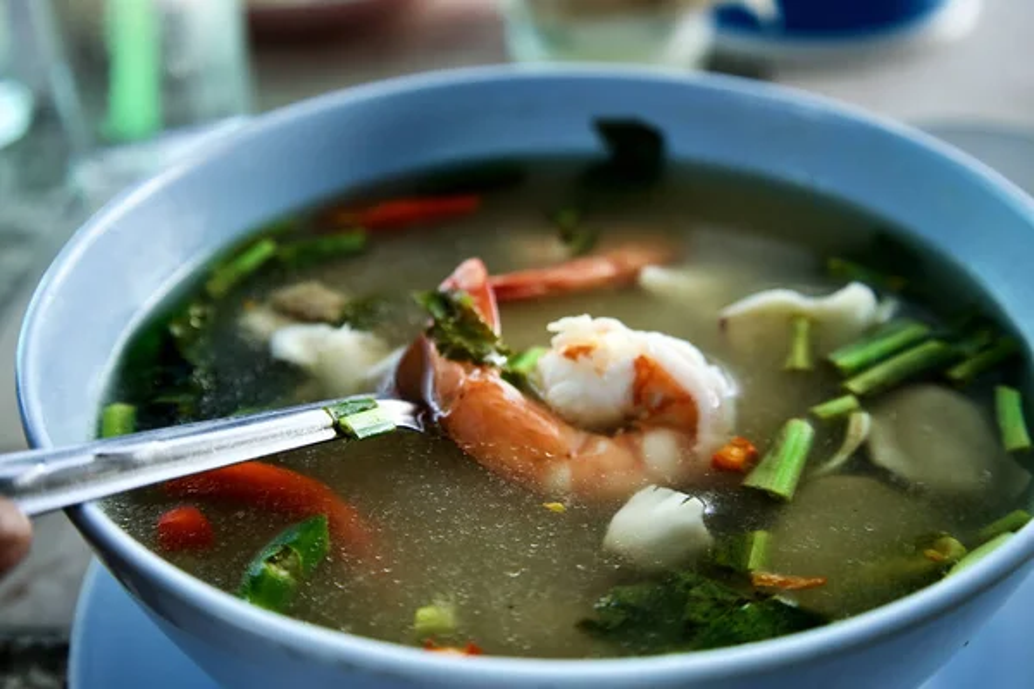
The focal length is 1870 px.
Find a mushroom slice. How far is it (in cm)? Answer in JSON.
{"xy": [941, 443], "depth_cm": 31.5}
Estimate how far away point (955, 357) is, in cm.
33.3
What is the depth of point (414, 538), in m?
0.294
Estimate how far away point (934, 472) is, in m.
0.310
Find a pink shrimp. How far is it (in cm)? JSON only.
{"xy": [605, 417], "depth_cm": 31.5}
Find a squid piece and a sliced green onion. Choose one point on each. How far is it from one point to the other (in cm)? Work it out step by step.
Squid piece: pixel (659, 529), depth ~ 29.3 cm
Sliced green onion: pixel (902, 367), depth ~ 33.0 cm
Gap across the image ~ 5.2 cm
Depth gap = 33.0 - 29.3 = 3.7 cm
Straight-line distance = sqrt(gap across the image**2 + depth gap**2) = sqrt(5.2**2 + 3.7**2) = 6.4 cm
